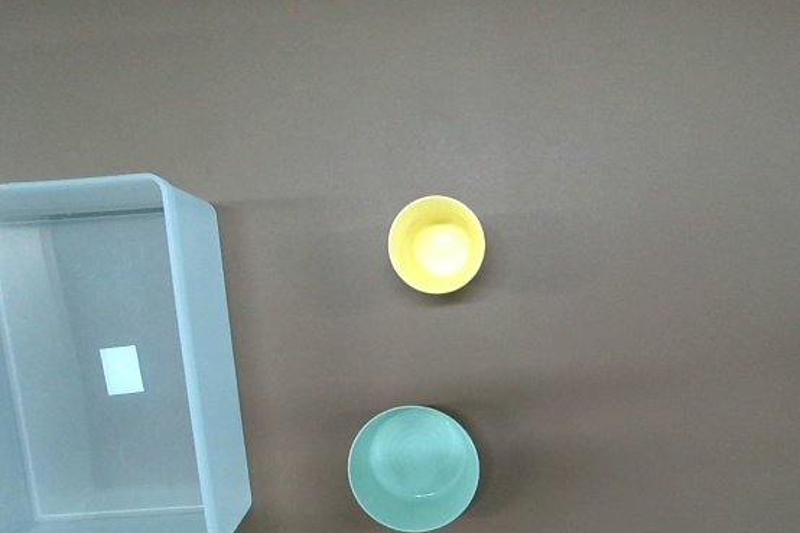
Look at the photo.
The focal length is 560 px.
For the bowl at pixel (412, 467), the width is 12.4 cm.
The depth at the bowl at pixel (412, 467) is 55.7 cm.
